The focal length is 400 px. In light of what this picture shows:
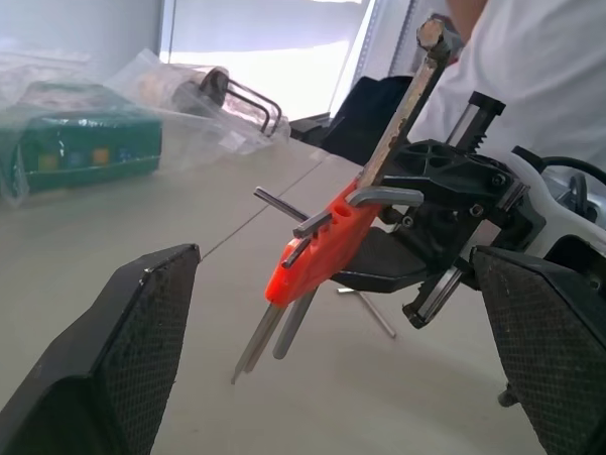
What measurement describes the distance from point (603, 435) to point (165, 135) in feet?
1.708

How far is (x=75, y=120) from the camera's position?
1.299 feet

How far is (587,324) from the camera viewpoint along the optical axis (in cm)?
6.4

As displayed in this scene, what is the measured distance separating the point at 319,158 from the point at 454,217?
0.578 m

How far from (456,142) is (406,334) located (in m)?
0.231

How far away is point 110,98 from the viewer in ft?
1.583

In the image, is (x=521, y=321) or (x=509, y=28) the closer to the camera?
(x=521, y=321)

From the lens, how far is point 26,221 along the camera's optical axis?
1.209 feet

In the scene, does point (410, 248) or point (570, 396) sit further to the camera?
point (410, 248)

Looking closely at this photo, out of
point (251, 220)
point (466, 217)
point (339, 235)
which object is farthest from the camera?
point (251, 220)

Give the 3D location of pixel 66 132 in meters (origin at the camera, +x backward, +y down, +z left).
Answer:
(-0.387, -0.093, 0.233)

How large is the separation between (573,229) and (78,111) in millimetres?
444

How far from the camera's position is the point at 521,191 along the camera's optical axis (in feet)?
0.521

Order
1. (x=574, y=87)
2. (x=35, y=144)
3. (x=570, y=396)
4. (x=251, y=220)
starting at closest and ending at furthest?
(x=570, y=396) < (x=35, y=144) < (x=251, y=220) < (x=574, y=87)

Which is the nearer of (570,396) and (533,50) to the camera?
(570,396)

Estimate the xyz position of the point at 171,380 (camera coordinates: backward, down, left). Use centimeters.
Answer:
(-8.1, 3.2, 2.7)

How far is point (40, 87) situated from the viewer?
423mm

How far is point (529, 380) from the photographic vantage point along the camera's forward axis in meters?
0.077

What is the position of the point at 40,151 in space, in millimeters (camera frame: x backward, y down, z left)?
(-373, -72, 248)

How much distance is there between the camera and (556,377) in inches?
2.76

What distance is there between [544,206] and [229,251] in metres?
0.300

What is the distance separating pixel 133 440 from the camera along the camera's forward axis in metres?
0.064

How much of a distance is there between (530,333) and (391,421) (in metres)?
0.238
